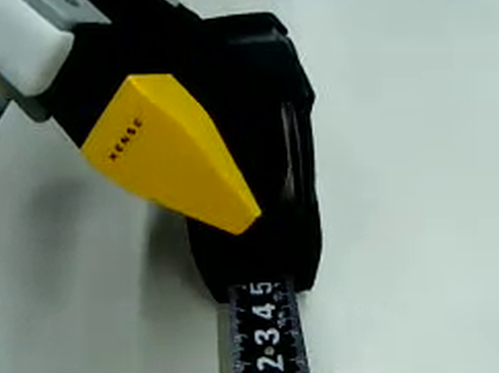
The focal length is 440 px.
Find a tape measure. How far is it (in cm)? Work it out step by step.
Position in the image: (270, 357)
Opposite edges: (233, 364), (305, 355)
Apparent span = sqrt((305 - 233)^2 + (364 - 355)^2) = 73 px
Physical span: about 2.2 cm
Distance from the camera = focal length * physical span / apparent span = 440 * 2.2 / 73 = 13.3 cm
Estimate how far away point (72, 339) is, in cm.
15.2
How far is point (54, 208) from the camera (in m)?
0.205
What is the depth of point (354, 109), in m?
0.245
